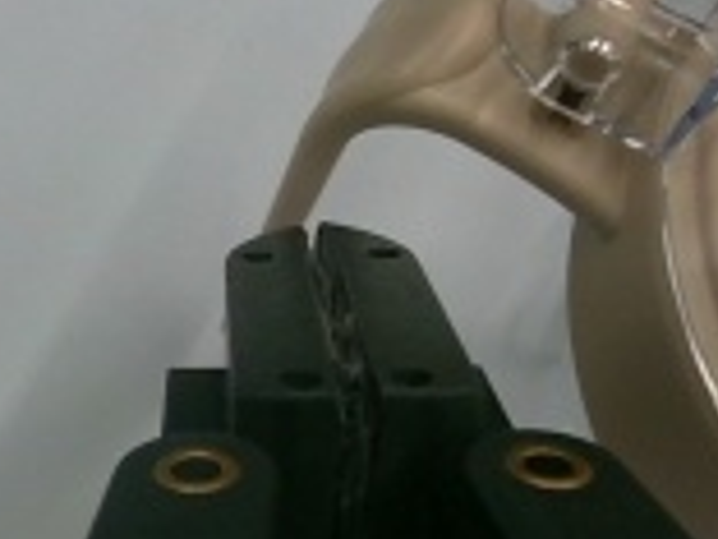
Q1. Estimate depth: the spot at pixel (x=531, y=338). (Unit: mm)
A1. 185 millimeters

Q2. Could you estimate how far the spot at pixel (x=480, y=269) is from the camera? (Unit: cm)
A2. 19.0 centimeters

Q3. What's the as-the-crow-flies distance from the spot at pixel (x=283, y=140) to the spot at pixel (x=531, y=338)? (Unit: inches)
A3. 2.3 inches

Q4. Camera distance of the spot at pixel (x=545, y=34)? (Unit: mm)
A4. 101 millimeters

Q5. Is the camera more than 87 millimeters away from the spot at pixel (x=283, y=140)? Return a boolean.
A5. True

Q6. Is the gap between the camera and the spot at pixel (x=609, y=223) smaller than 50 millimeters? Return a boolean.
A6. False

